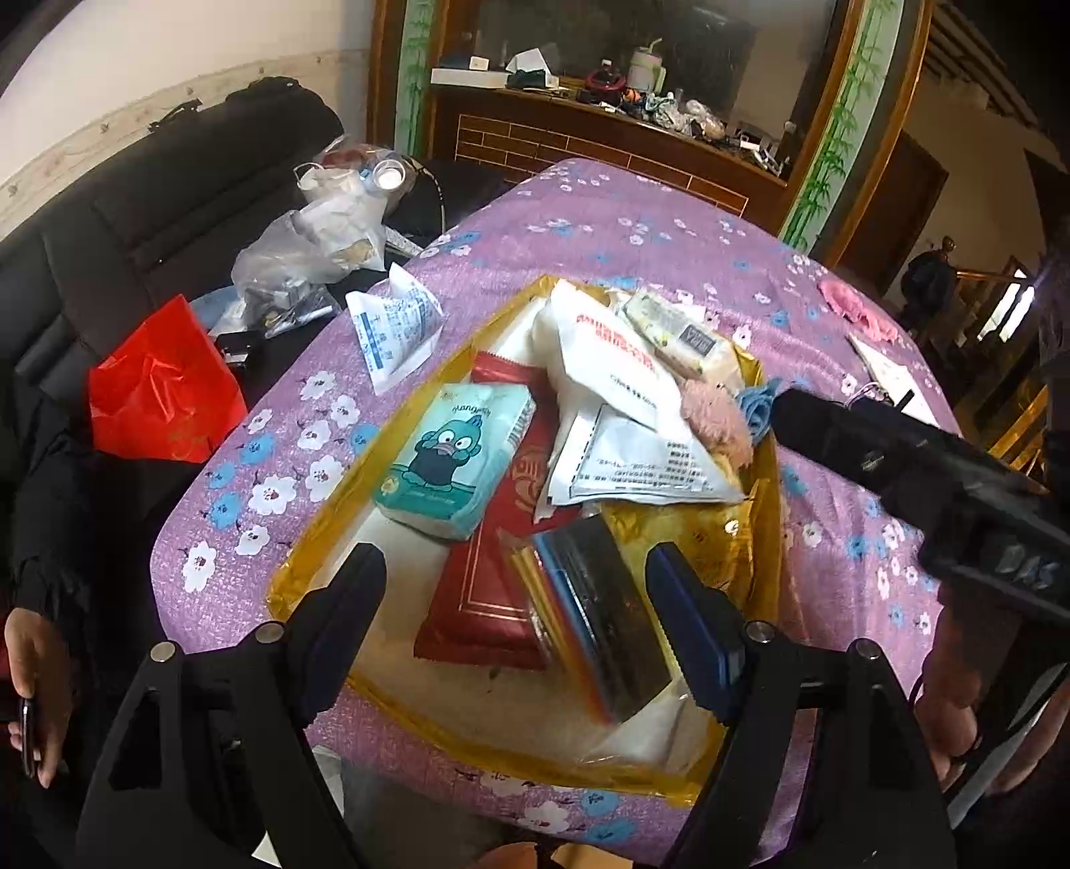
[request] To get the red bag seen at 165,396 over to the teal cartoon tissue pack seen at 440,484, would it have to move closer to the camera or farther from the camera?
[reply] closer
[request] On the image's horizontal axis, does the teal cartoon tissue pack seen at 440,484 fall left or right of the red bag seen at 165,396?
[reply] right
